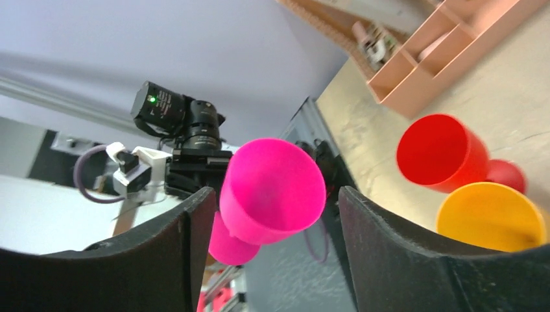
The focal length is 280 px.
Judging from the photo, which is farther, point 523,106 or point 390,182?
point 390,182

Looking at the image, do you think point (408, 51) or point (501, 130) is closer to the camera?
point (501, 130)

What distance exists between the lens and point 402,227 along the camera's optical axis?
88mm

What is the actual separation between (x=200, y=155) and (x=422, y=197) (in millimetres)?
368

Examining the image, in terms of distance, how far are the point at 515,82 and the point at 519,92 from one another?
19mm

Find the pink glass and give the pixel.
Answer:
(272, 188)

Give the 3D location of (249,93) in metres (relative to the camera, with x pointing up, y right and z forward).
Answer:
(0.197, -0.091, 0.828)

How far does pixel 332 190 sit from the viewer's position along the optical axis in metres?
0.657

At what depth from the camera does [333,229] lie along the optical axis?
62.3cm

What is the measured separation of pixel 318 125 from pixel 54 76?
26.90 inches

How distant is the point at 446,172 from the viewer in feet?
1.195

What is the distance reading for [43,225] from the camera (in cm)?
223.6

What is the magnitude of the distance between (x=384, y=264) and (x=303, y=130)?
775mm

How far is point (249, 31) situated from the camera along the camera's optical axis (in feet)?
2.311

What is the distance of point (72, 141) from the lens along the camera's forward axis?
1068mm

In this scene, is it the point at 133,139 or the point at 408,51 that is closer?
the point at 408,51

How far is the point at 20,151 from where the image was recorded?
7.693 ft

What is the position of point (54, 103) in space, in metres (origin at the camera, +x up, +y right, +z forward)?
(0.145, -0.576, 0.708)
